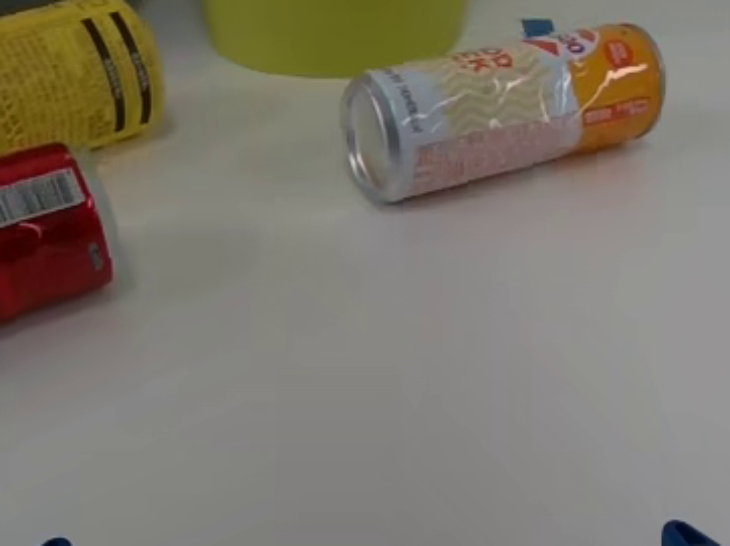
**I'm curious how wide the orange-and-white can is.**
~5.2 centimeters

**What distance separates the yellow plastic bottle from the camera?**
~32.1 centimeters

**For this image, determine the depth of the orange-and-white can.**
~31.2 centimeters

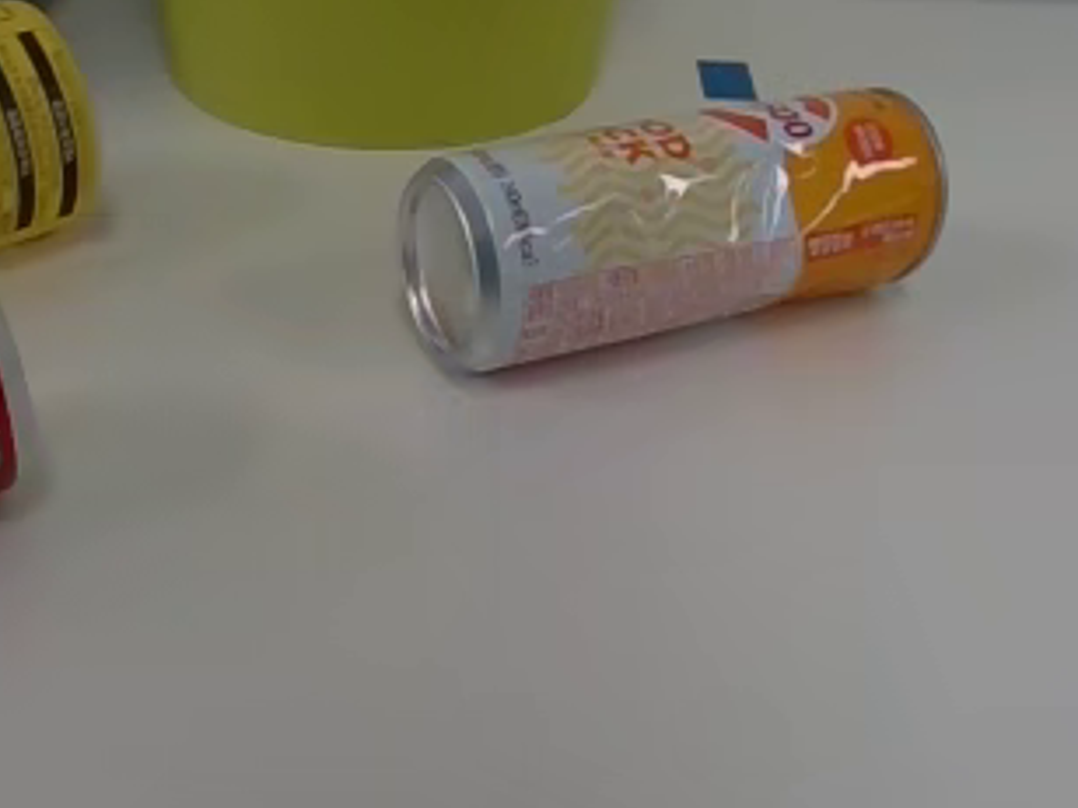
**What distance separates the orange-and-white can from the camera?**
~32.4 centimeters

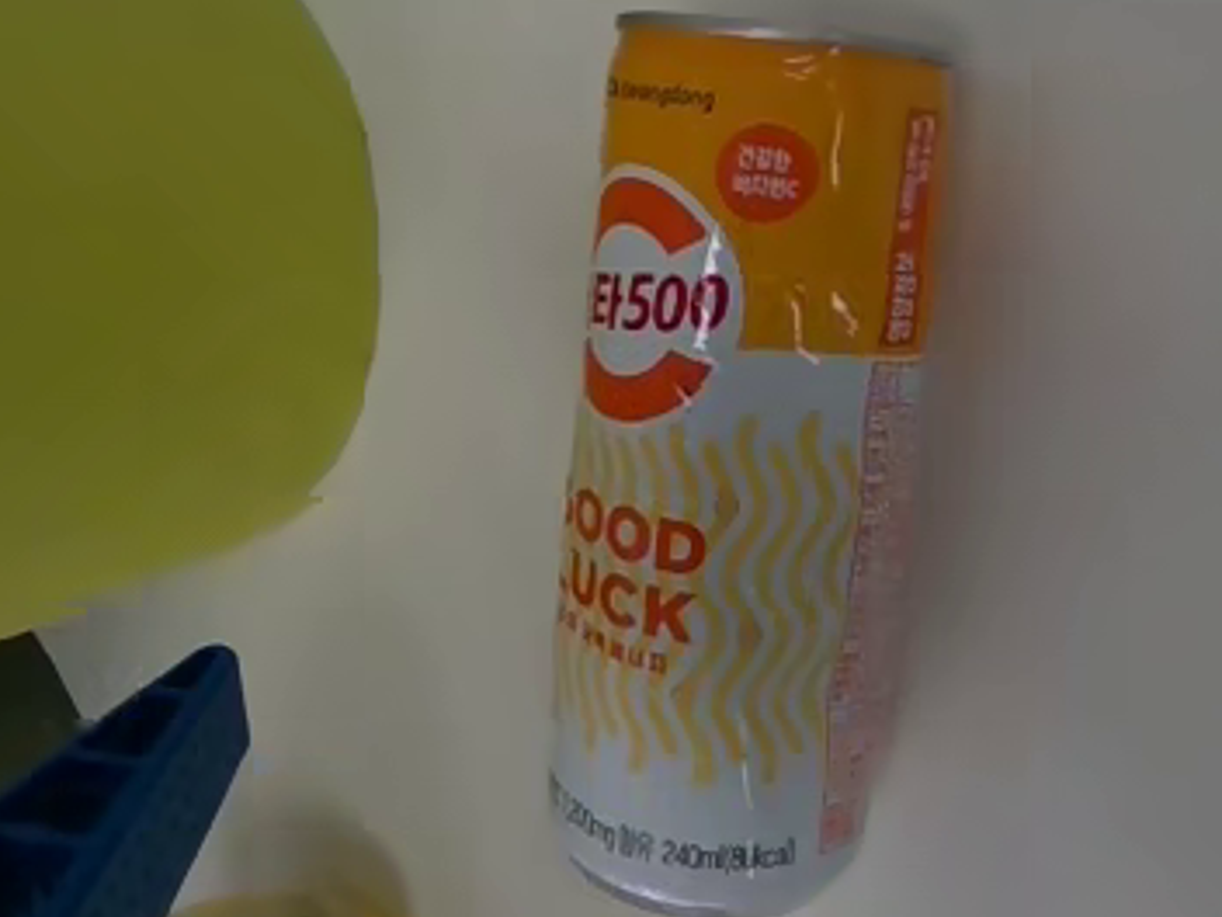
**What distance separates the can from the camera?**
~19.0 centimeters

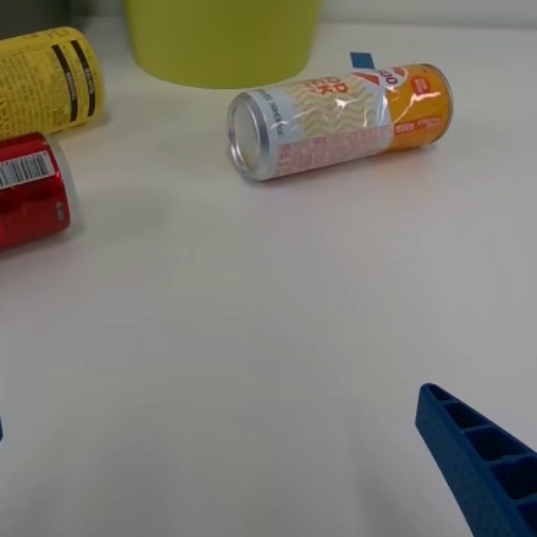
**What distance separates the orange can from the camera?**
~32.3 centimeters

